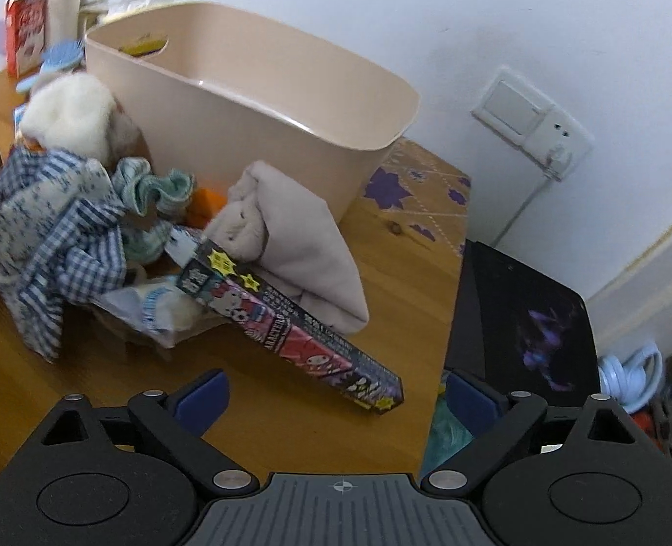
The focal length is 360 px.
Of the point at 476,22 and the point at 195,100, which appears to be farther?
the point at 476,22

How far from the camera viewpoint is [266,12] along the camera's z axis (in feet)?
1.472

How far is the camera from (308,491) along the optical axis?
0.178 feet

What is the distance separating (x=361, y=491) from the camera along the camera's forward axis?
5.5 centimetres

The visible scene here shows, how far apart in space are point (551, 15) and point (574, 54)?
0.055 meters

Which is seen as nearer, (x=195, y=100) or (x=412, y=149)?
(x=195, y=100)

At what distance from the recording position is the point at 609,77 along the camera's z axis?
1.041ft

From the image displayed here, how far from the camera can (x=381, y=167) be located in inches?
17.26

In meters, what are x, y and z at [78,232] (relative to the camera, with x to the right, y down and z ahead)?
(-0.150, -0.026, 0.180)

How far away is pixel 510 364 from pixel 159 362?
387 mm

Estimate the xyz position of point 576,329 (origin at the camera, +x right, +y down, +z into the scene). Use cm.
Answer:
(38.8, 8.5, 50.9)

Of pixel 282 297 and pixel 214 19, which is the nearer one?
pixel 282 297

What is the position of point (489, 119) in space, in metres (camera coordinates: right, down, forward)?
(0.200, -0.204, 0.432)

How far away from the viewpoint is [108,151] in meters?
0.235

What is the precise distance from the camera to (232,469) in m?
0.061

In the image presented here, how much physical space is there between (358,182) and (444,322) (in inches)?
6.45

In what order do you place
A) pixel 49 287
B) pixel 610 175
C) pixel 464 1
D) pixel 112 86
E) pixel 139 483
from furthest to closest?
pixel 610 175 → pixel 464 1 → pixel 112 86 → pixel 49 287 → pixel 139 483

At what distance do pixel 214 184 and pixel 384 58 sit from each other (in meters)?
0.322

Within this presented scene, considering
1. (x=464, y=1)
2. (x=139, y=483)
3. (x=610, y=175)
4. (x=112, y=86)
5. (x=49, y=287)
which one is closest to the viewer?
(x=139, y=483)

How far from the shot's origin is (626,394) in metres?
0.526

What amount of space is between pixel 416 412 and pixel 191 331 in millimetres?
175

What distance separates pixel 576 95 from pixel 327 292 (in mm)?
408

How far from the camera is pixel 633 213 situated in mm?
405
